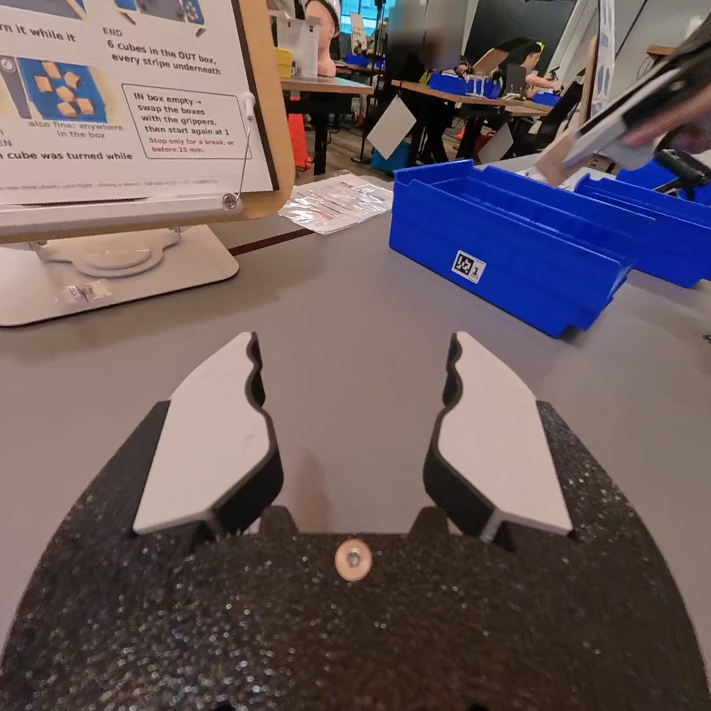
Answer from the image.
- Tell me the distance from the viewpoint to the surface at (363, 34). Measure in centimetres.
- 428.8 centimeters
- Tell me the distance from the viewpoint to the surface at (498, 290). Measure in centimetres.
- 37.1 centimeters
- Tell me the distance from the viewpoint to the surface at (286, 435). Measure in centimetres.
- 22.5 centimeters
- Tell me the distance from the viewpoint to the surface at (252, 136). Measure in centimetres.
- 26.6 centimeters
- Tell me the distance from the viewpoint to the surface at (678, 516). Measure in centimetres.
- 21.9 centimeters
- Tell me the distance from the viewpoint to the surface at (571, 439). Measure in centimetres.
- 7.5 centimeters
